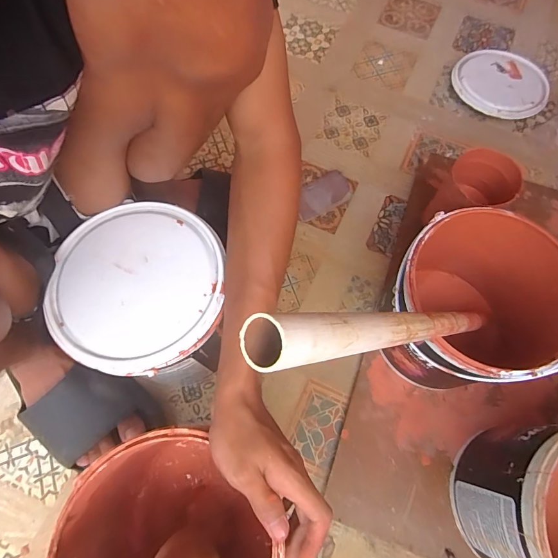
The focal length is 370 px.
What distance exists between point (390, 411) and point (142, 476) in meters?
0.327

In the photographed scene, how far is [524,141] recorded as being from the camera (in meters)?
0.647

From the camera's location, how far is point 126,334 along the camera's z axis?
1.157 feet

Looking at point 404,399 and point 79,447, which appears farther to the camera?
point 404,399

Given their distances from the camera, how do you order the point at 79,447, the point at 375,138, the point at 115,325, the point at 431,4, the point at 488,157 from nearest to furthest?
the point at 115,325 → the point at 79,447 → the point at 488,157 → the point at 375,138 → the point at 431,4

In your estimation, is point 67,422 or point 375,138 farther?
point 375,138

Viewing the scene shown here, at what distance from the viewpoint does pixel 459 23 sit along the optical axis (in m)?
0.755

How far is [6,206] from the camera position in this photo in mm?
229

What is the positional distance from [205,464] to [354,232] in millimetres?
397

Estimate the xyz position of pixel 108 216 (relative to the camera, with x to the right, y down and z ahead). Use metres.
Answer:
(-0.178, -0.066, 0.401)

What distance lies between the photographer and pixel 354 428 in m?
0.483

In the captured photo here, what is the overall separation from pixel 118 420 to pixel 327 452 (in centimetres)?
26.2

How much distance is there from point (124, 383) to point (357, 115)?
1.902ft

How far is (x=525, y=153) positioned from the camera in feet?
2.090

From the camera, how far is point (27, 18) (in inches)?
6.41

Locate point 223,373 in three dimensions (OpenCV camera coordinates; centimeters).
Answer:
(-4.8, 8.3, 32.8)

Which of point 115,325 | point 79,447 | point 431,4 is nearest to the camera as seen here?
point 115,325

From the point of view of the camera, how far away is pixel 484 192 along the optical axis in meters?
0.479

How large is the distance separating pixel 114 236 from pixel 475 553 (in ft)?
1.785

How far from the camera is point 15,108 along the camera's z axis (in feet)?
0.576

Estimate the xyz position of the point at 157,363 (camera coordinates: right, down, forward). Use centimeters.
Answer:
(-11.1, 7.8, 34.7)

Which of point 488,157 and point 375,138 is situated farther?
point 375,138

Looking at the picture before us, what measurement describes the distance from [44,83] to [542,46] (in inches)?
36.40
